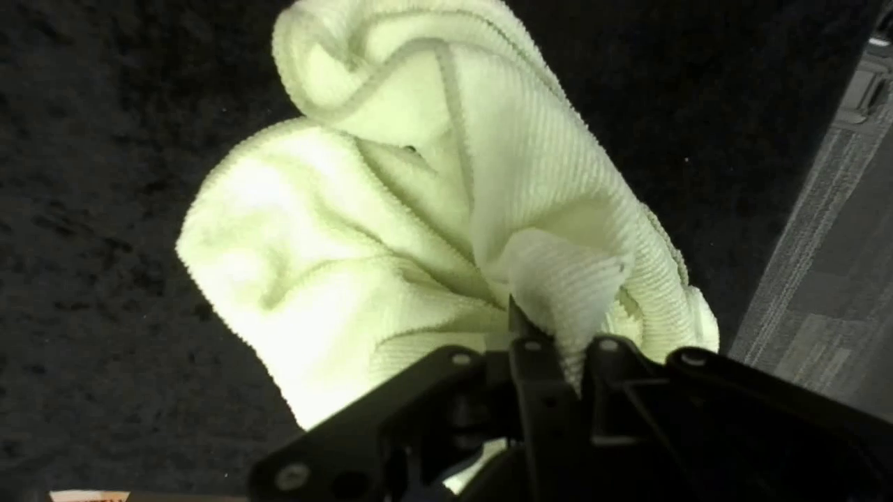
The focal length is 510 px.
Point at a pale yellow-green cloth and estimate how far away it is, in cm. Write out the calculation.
Pixel: (364, 241)
Edges: (255, 350), (583, 122)
Size in pixels = √((583 - 255)² + (350 - 122)²) = 399 px
Actual size ≈ 14.3 cm
Distance from the camera = focal length · actual size / size in pixels = 510 · 14.3 / 399 = 18.3 cm
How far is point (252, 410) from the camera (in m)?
0.26
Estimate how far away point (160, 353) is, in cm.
23.6
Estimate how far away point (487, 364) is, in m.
0.13
